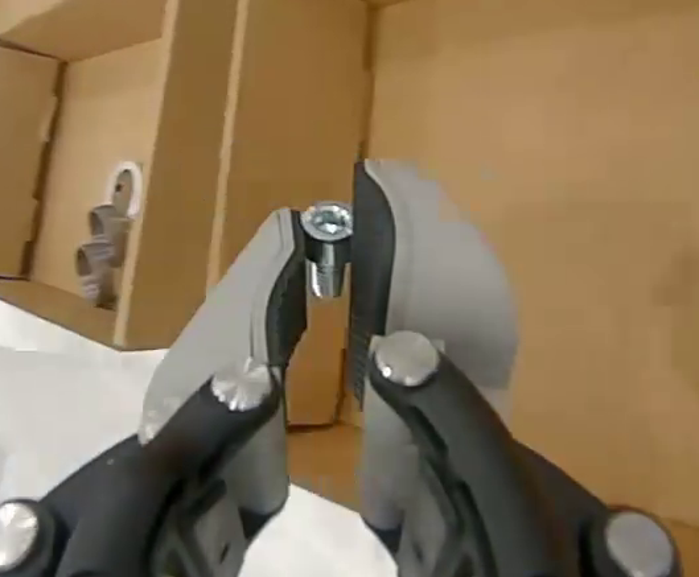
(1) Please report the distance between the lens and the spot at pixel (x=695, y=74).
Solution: 21.1 cm
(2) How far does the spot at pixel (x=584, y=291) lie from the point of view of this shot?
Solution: 23.3 cm
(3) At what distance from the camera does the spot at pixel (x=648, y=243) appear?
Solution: 21.9 cm
